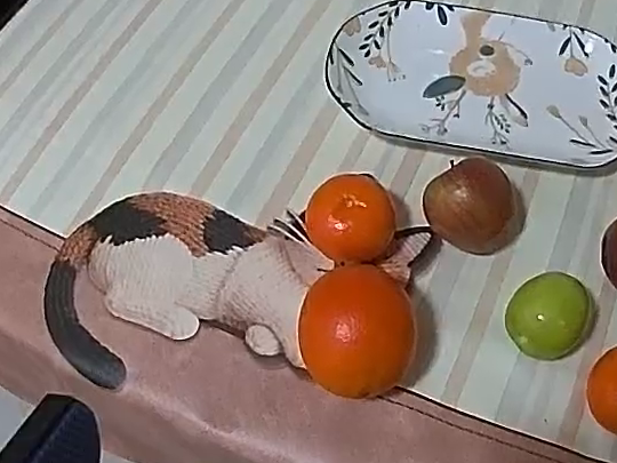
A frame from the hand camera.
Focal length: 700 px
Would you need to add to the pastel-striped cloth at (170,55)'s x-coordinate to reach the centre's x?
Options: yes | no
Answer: yes
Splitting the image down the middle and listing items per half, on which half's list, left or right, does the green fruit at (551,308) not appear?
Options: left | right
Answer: left
